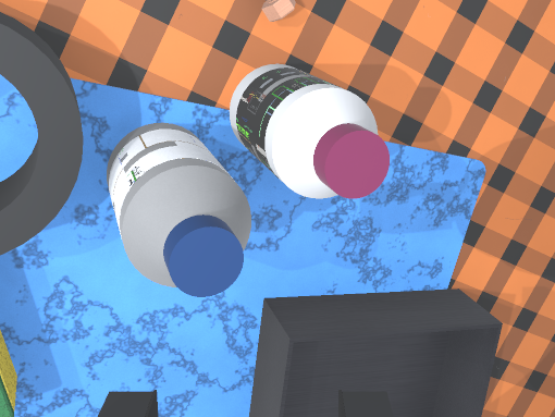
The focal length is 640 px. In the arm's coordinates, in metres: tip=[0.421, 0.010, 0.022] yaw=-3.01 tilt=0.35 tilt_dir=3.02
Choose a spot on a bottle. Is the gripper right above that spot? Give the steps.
Bottle: pixel (177, 210)
Going straight down, the gripper lands at: (182, 266)
Offset right in the picture ≈ 0.002 m
Offset up in the picture ≈ 0.016 m
Picture right, in the arm's axes = (cos(yaw), sin(yaw)) = (cos(-3.01), sin(-3.01)) = (-0.991, -0.131)
Picture up, in the arm's axes = (-sin(yaw), cos(yaw)) = (0.131, -0.991)
Move = offset right * picture right + offset up * picture up = 0.002 * (-0.991, -0.131) + 0.016 * (0.131, -0.991) = (0.000, -0.016) m
New position = tip + move = (0.421, 0.010) + (0.000, -0.016) = (0.421, -0.006) m
Distance to move = sqrt(0.000^2 + (-0.016)^2) = 0.016 m
Lined up (within 0.02 m)? 0.016 < 0.02, so yes
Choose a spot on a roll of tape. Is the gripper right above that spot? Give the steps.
Roll of tape: pixel (33, 184)
Going straight down, the gripper lands at: (182, 266)
Offset right in the picture ≈ -0.054 m
Offset up in the picture ≈ 0.017 m
Picture right, in the arm's axes = (cos(yaw), sin(yaw)) = (cos(-3.01), sin(-3.01)) = (-0.991, -0.131)
Picture up, in the arm's axes = (-sin(yaw), cos(yaw)) = (0.131, -0.991)
Move = offset right * picture right + offset up * picture up = -0.054 * (-0.991, -0.131) + 0.017 * (0.131, -0.991) = (0.056, -0.010) m
New position = tip + move = (0.421, 0.010) + (0.056, -0.010) = (0.477, 0.000) m
Distance to move = sqrt(0.056^2 + (-0.010)^2) = 0.057 m
Lined up (within 0.02 m)? 0.057 >= 0.02, so no
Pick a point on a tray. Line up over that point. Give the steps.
Tray: pixel (374, 363)
Going straight down, the gripper lands at: (182, 266)
Offset right in the picture ≈ 0.146 m
Offset up in the picture ≈ -0.153 m
Picture right, in the arm's axes = (cos(yaw), sin(yaw)) = (cos(-3.01), sin(-3.01)) = (-0.991, -0.131)
Picture up, in the arm's axes = (-sin(yaw), cos(yaw)) = (0.131, -0.991)
Move = offset right * picture right + offset up * picture up = 0.146 * (-0.991, -0.131) + (-0.153) * (0.131, -0.991) = (-0.165, 0.132) m
New position = tip + move = (0.421, 0.010) + (-0.165, 0.132) = (0.256, 0.142) m
Distance to move = sqrt((-0.165)^2 + 0.132^2) = 0.211 m
Lined up already (within 0.02 m)? 0.211 >= 0.02, so no
